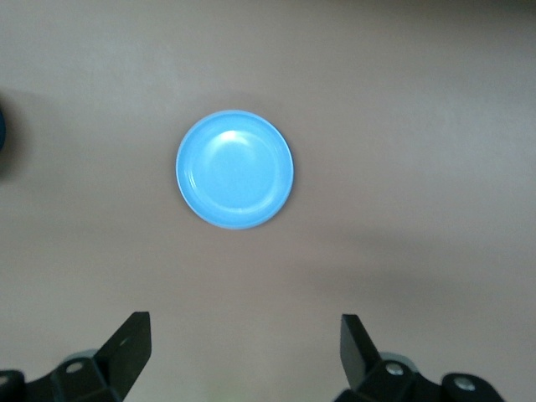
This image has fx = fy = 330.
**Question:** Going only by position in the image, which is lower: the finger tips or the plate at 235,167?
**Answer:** the finger tips

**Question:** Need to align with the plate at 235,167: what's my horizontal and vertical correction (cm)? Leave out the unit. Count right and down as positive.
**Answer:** -4.4, -7.4

